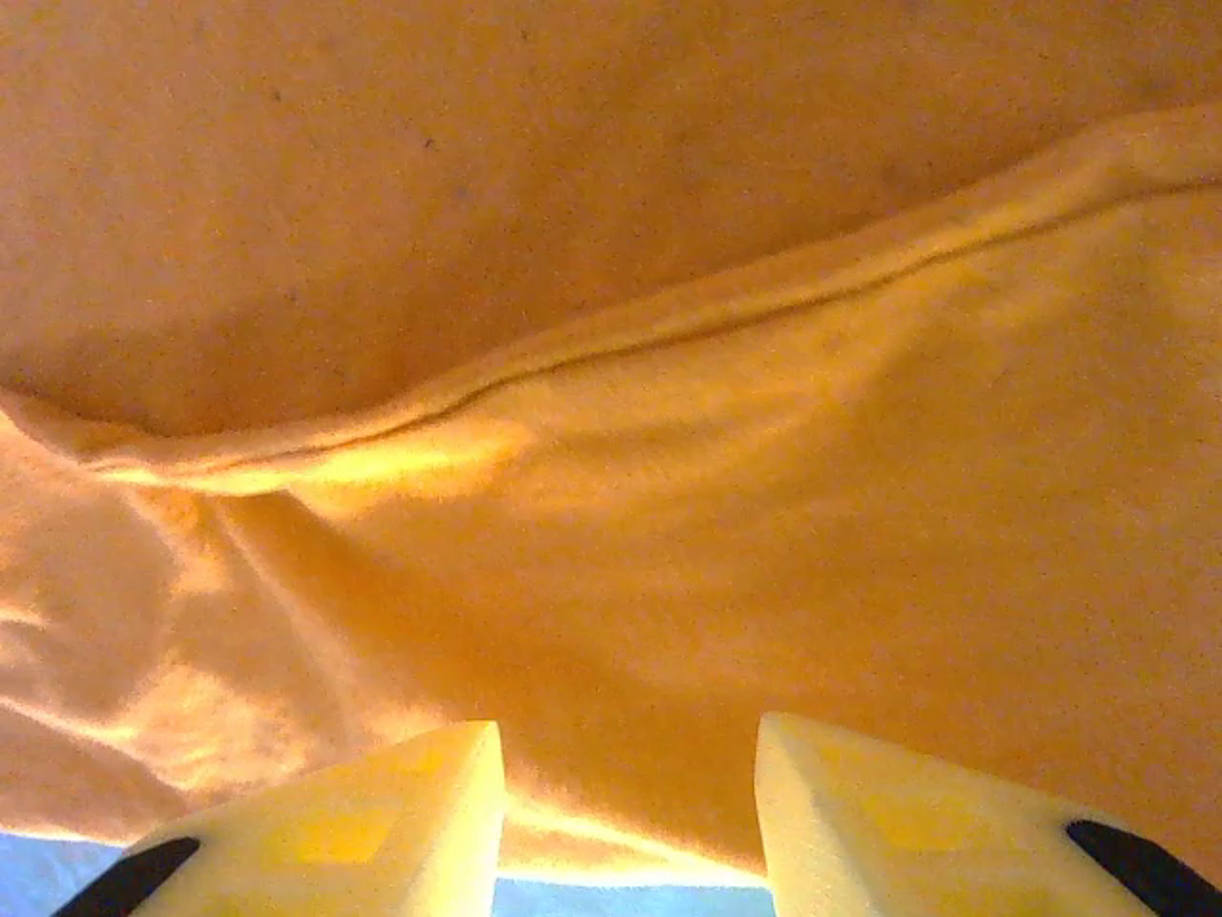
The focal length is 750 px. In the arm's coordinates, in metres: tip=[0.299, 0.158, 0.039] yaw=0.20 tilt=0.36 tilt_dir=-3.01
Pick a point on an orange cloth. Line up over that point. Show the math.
Orange cloth: at (371, 463)
Going straight down, the gripper lands at: (681, 644)
Gap right in the image ≈ -0.047 m
Gap up in the image ≈ 0.026 m
Image right, in the arm's axes = (cos(yaw), sin(yaw)) = (cos(0.20), sin(0.20)) = (0.980, 0.199)
Image up, in the arm's axes = (-sin(yaw), cos(yaw)) = (-0.199, 0.980)
Move = gap right × image right + gap up × image up = -0.047 × (0.980, 0.199) + 0.026 × (-0.199, 0.980) = (-0.051, 0.016) m
Goal = tip + move = (0.299, 0.158) + (-0.051, 0.016) = (0.248, 0.174) m
Length of the move = √((-0.051)² + 0.016²) = 0.053 m
Lined up to begin with (within 0.02 m)? 0.053 ≥ 0.02, so no
